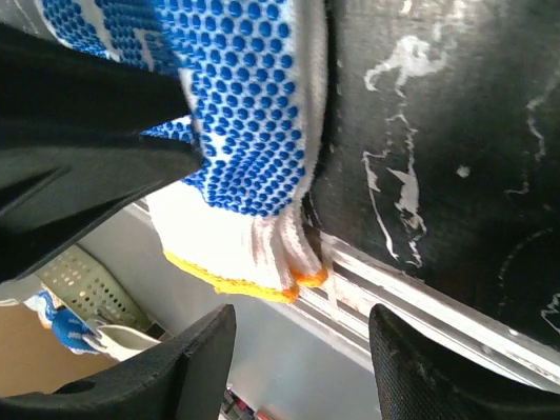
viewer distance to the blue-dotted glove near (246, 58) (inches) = 4
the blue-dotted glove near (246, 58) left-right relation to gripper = left
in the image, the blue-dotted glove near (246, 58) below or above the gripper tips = above
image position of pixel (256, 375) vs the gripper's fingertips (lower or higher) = lower
